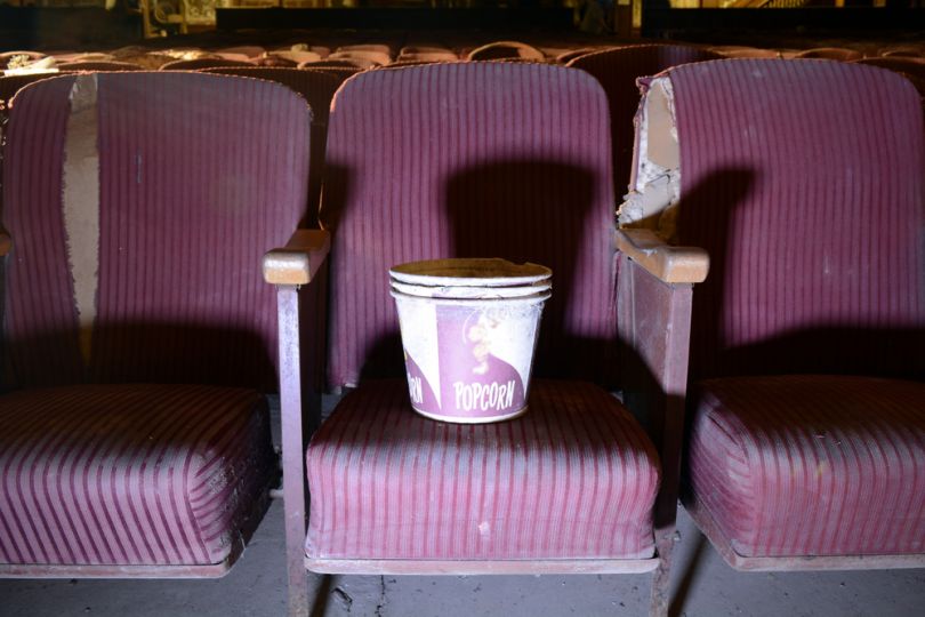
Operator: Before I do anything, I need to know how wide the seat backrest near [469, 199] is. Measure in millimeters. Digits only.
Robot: 493
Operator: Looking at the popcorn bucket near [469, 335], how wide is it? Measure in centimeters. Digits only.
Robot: 21.1
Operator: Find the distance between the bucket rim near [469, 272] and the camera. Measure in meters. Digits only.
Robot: 1.726
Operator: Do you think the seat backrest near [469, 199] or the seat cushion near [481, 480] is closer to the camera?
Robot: seat cushion
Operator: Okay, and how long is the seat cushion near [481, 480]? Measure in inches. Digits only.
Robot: 17.0
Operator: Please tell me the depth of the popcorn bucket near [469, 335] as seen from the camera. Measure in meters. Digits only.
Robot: 1.552
